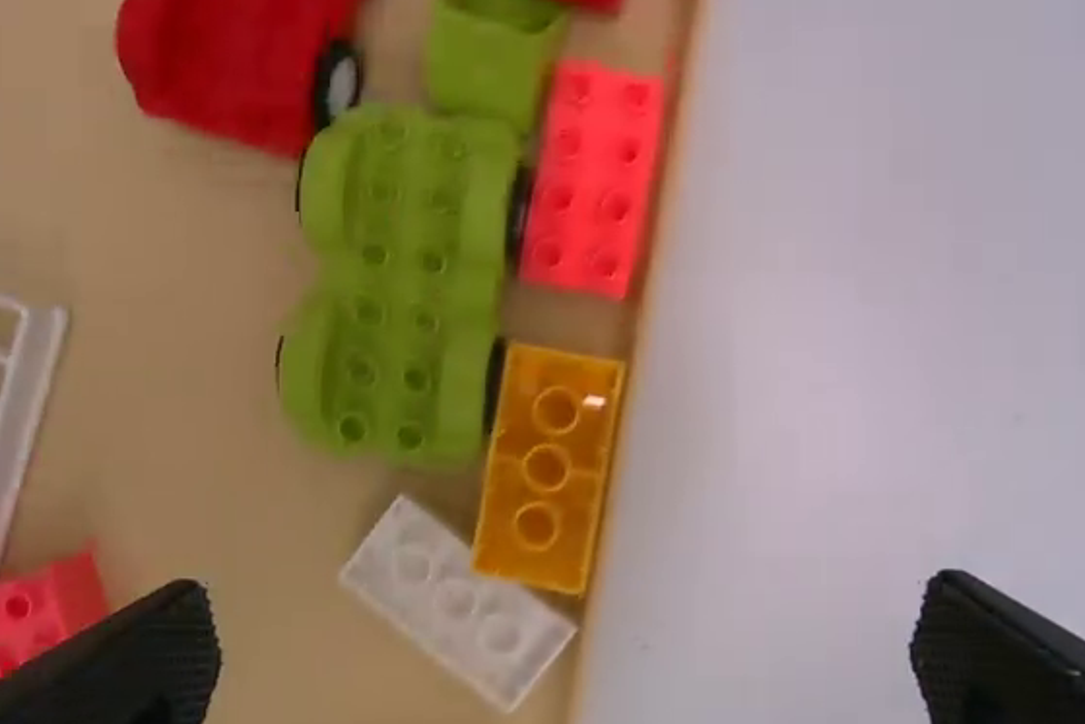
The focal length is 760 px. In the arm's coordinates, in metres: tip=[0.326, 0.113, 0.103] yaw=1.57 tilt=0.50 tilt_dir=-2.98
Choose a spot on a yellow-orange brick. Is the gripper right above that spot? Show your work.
Yellow-orange brick: pixel (548, 462)
Where the gripper would land: (602, 488)
Error right in the image ≈ -0.014 m
Error up in the image ≈ 0.007 m
Image right, in the arm's axes = (cos(yaw), sin(yaw)) = (cos(1.57), sin(1.57)) = (0.001, 1.000)
Image up, in the arm's axes = (-sin(yaw), cos(yaw)) = (-1.000, 0.001)
Move = error right × image right + error up × image up = -0.014 × (0.001, 1.000) + 0.007 × (-1.000, 0.001) = (-0.007, -0.014) m
New position = tip + move = (0.326, 0.113) + (-0.007, -0.014) = (0.319, 0.099) m
Length of the move = √((-0.007)² + (-0.014)²) = 0.016 m
Lined up (within 0.02 m)? 0.016 < 0.02, so yes
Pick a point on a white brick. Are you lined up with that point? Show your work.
White brick: pixel (455, 598)
Where the gripper would land: (602, 488)
Error right in the image ≈ -0.043 m
Error up in the image ≈ -0.033 m
Image right, in the arm's axes = (cos(yaw), sin(yaw)) = (cos(1.57), sin(1.57)) = (0.001, 1.000)
Image up, in the arm's axes = (-sin(yaw), cos(yaw)) = (-1.000, 0.001)
Move = error right × image right + error up × image up = -0.043 × (0.001, 1.000) + (-0.033) × (-1.000, 0.001) = (0.033, -0.043) m
New position = tip + move = (0.326, 0.113) + (0.033, -0.043) = (0.359, 0.070) m
Length of the move = √(0.033² + (-0.043)²) = 0.054 m
Lined up (within 0.02 m)? 0.054 ≥ 0.02, so no
